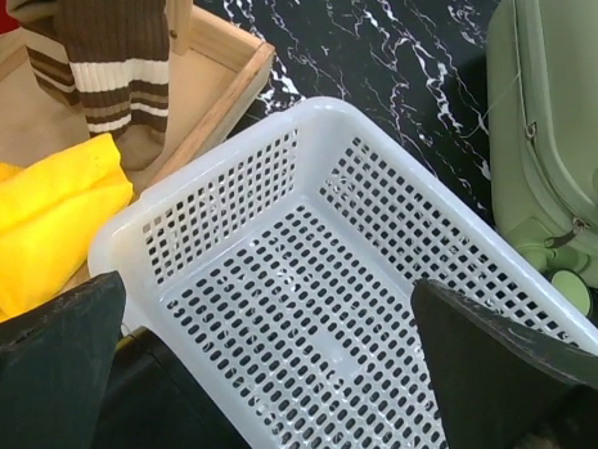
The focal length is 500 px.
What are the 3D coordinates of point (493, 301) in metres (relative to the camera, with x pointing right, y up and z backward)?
(0.163, -0.065, -0.428)

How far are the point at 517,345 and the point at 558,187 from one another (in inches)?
15.17

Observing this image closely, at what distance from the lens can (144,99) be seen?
1.330 feet

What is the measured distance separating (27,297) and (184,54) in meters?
0.325

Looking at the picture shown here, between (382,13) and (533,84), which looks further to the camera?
(382,13)

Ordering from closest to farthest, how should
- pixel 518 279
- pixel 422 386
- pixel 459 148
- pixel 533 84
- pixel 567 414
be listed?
pixel 567 414
pixel 518 279
pixel 422 386
pixel 533 84
pixel 459 148

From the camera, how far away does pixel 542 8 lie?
0.516m

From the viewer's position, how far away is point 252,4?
2.093 ft

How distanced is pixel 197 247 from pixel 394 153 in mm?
186

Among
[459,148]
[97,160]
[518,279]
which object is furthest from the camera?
[459,148]

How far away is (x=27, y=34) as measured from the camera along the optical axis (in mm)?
383

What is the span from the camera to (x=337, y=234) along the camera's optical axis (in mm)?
497

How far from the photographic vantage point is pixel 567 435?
0.244ft

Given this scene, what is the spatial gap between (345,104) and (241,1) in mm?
288

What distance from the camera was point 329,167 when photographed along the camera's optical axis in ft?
1.556

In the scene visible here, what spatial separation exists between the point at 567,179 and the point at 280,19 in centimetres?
39.6

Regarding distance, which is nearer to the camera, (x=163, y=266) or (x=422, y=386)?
(x=163, y=266)

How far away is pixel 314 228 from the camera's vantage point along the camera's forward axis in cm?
49.5

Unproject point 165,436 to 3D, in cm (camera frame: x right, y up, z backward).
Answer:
(-5.8, -9.1, -21.3)

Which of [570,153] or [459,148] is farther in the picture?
[459,148]

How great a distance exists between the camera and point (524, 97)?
504mm

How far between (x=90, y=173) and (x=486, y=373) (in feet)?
1.120

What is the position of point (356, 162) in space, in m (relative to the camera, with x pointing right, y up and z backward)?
(0.052, 0.056, -0.456)
